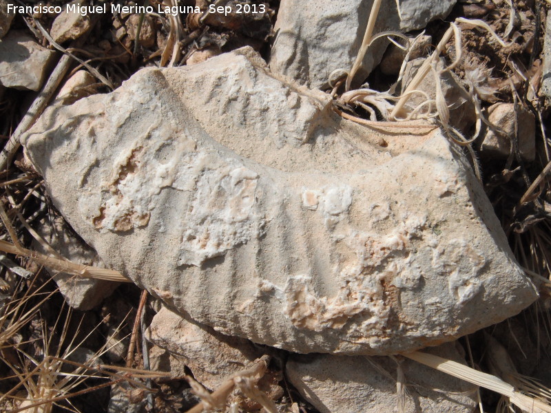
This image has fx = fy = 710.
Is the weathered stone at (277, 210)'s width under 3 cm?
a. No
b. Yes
a.

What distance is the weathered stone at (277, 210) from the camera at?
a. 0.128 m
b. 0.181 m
b.

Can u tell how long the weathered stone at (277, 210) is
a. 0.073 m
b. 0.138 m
b.

